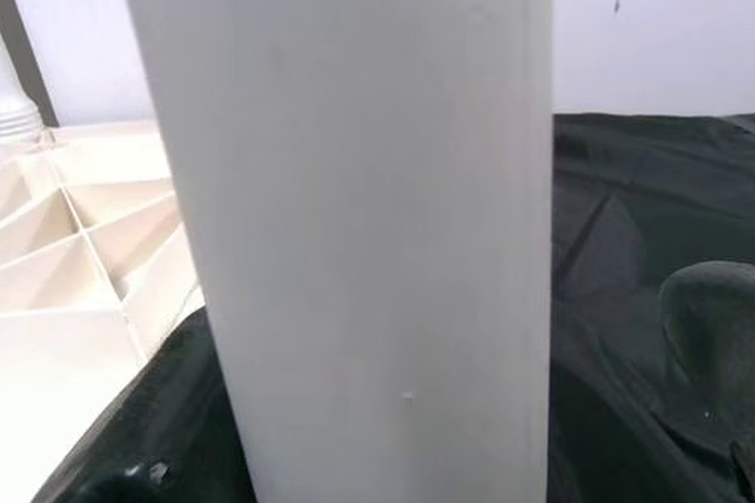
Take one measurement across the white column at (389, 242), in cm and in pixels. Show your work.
True size ~ 3.5 cm
Edge pixels: (191, 242), (548, 242)
Apparent size = 548 - 191 = 357 px
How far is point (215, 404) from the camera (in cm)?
6.2
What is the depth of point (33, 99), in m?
0.516
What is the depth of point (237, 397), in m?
0.063
